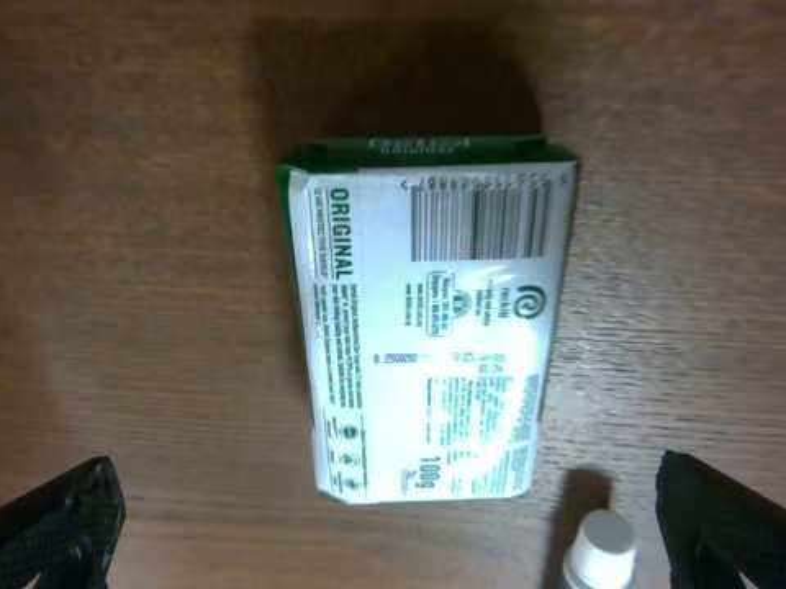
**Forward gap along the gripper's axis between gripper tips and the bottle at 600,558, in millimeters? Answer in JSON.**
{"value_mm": 39}

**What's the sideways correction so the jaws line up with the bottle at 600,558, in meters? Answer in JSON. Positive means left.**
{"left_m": -0.067}

